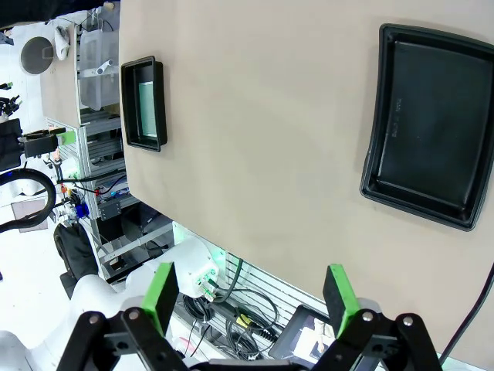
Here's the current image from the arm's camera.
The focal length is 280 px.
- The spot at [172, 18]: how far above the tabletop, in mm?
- Its height is 0 mm.
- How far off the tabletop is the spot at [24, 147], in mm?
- Its height is 278 mm.
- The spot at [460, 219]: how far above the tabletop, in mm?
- It's 27 mm up.
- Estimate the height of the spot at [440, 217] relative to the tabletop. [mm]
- It's 31 mm up.
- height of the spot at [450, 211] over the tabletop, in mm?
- Its height is 18 mm.
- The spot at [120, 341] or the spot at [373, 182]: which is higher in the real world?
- The spot at [120, 341] is higher.
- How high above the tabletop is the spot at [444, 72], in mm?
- Its height is 0 mm.
